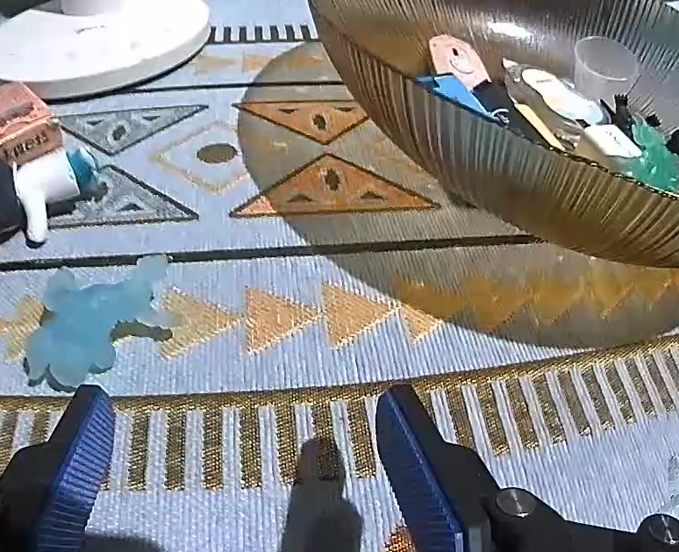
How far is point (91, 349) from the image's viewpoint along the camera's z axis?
14.3 cm

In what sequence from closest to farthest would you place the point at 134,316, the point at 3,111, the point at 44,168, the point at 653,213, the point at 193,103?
the point at 653,213 → the point at 134,316 → the point at 44,168 → the point at 3,111 → the point at 193,103

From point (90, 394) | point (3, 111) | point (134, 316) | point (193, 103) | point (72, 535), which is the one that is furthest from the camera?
point (193, 103)

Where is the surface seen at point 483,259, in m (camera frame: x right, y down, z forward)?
(0.056, -0.006, 0.205)

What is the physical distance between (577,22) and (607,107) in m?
0.09

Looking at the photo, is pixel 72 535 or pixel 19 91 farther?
pixel 19 91

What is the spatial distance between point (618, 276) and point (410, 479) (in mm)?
156

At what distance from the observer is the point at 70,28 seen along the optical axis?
288mm

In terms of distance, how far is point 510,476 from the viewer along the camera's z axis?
14.5cm

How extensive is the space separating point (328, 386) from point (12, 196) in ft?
0.44

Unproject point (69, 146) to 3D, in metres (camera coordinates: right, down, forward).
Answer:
(-0.128, -0.063, 0.231)

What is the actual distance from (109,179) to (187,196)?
38 millimetres

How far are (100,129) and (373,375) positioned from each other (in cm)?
18.0

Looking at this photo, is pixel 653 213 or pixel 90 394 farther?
pixel 653 213

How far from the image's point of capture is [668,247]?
14.6cm

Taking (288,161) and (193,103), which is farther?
(193,103)

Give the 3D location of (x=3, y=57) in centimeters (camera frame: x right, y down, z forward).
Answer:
(-19.8, -13.3, 26.1)

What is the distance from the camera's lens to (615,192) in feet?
0.43

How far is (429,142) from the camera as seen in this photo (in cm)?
16.5

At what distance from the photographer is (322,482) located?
140 millimetres

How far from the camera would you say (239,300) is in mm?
179

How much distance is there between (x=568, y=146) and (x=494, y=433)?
0.522 feet

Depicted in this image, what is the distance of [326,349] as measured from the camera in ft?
0.56
